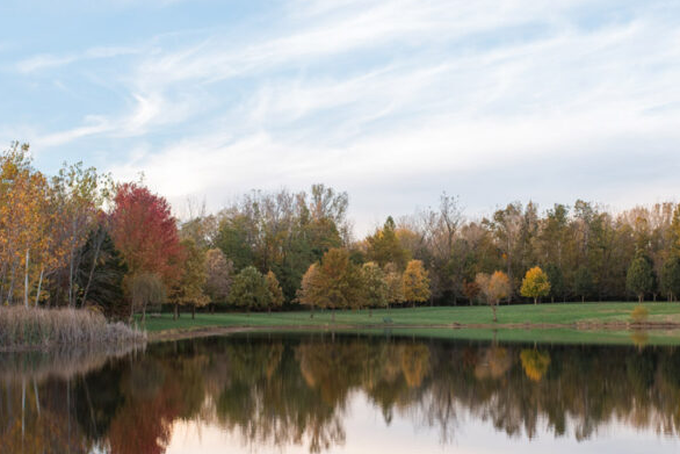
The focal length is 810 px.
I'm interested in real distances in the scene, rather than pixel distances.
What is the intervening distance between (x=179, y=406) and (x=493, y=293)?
4706 centimetres

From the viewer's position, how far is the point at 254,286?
68.7 meters

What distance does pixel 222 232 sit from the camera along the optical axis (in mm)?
80002

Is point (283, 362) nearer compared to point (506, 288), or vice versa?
point (283, 362)

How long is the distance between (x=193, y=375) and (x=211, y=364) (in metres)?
4.15

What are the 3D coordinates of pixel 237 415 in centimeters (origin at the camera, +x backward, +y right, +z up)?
(-1767, -220, -408)

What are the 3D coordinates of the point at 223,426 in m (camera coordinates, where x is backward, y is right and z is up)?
(-16.24, -2.29, -3.97)

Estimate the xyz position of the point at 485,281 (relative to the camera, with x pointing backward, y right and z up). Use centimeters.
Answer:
(-6793, 1245, -467)

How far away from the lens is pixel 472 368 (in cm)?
2787

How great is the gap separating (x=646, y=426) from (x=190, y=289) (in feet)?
141

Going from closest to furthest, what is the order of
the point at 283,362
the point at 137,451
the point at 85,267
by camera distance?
the point at 137,451, the point at 283,362, the point at 85,267

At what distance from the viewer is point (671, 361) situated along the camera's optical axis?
96.7ft

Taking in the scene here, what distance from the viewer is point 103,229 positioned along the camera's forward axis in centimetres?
4576

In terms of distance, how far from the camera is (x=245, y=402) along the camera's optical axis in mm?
19573

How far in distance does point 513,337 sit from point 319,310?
32146 millimetres

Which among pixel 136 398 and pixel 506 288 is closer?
pixel 136 398

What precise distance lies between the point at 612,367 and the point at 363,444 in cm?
1592

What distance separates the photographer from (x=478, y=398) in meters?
20.1

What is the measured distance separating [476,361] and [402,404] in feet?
40.0

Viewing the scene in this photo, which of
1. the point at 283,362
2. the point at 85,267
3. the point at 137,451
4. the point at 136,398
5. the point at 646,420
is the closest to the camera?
the point at 137,451

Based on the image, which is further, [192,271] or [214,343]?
[192,271]

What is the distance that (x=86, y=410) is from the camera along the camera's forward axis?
1765 centimetres

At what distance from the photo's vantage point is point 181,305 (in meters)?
73.5
